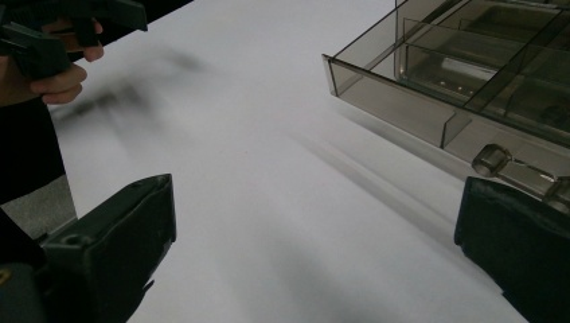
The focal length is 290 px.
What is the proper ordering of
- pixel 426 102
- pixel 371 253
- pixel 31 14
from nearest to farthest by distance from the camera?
pixel 426 102 < pixel 371 253 < pixel 31 14

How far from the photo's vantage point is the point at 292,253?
0.540ft

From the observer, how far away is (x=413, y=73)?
0.214 m

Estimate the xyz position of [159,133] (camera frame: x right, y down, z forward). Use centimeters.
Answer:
(-12.0, -2.6, 28.0)

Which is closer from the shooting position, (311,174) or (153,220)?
(153,220)

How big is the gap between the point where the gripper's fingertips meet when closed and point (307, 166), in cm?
9.2

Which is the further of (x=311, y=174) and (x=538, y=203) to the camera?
(x=311, y=174)

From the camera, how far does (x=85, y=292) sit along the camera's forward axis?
0.054 meters

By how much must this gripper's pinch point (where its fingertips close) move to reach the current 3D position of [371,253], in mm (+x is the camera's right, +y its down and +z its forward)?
(37, 42, 40)

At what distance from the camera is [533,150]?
10.3 cm

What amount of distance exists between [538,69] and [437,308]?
0.131m

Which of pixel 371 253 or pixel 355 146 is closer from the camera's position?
pixel 371 253

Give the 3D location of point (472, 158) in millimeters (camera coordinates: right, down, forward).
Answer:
(84, -1, 130)

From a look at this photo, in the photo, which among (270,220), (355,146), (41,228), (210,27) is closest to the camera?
(270,220)

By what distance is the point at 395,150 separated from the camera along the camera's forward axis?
19.1cm

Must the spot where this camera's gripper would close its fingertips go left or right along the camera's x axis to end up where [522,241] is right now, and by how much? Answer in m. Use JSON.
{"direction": "right", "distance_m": 0.045}

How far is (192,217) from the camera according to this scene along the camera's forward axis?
7.94 inches

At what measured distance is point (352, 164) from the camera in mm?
193

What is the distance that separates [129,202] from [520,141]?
0.128 metres

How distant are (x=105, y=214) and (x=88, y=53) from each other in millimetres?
308

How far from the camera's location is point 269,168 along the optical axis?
8.33 inches

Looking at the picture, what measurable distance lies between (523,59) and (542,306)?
133 millimetres

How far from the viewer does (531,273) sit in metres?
0.065

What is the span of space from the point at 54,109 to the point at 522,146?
490mm

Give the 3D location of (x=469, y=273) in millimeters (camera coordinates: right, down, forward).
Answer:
(86, 52, 134)

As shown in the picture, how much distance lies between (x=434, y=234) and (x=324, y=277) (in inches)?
2.40

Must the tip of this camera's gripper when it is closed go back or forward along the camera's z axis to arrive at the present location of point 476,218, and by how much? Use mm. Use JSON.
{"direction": "back", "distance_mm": 35}
